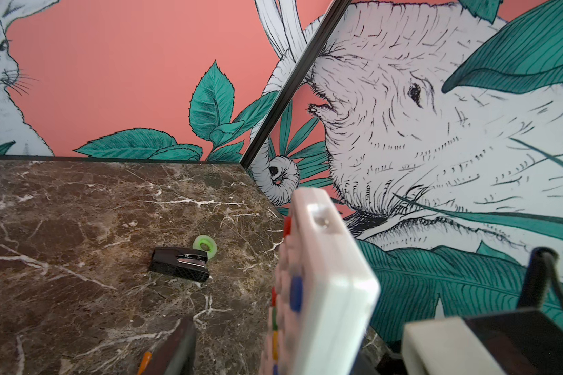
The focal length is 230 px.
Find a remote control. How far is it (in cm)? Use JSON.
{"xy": [325, 290], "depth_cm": 4.7}
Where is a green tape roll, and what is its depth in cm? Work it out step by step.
Position in the image: (203, 239)
Endpoints: (196, 238), (216, 253)
Size in the image = sqrt((216 - 196)**2 + (253 - 238)**2) = 25 px
Physical size ~ 5.1 cm
Depth = focal length * physical size / size in the image = 230 * 5.1 / 25 = 46.9 cm
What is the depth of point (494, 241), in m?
0.51
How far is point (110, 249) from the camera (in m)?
0.38
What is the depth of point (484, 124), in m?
0.50
